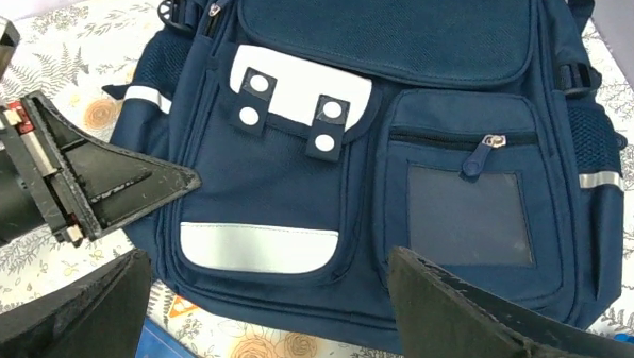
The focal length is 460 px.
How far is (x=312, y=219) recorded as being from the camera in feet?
1.07

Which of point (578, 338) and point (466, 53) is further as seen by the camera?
point (466, 53)

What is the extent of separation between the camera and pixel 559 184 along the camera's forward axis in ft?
1.09

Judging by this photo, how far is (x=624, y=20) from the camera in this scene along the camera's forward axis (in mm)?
465

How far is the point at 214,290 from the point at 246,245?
0.127 feet

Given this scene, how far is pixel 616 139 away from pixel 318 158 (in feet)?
0.70

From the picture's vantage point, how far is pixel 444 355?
10.2 cm

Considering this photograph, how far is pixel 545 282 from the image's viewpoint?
29.7cm

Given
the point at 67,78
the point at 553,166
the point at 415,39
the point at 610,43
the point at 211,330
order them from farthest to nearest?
the point at 67,78, the point at 610,43, the point at 415,39, the point at 211,330, the point at 553,166

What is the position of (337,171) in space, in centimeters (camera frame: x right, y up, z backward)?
(1.5, 0.5, -35.9)

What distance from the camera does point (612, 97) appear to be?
1.427ft

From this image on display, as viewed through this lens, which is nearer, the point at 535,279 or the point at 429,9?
the point at 535,279

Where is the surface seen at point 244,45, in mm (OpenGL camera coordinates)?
(-65, 117, -404)

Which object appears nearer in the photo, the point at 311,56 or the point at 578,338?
the point at 578,338

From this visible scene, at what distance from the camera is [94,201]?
0.28 m

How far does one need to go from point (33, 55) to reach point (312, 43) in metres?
0.37

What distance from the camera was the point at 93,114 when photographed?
48.9cm

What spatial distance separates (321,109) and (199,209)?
0.13m

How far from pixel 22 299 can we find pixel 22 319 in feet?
1.33

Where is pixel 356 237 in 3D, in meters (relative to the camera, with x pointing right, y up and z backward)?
(0.027, -0.041, -0.324)

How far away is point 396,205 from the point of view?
0.33 metres

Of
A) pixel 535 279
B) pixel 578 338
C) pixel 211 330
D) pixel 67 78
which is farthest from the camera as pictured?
pixel 67 78

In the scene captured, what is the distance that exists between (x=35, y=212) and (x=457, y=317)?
0.28 m
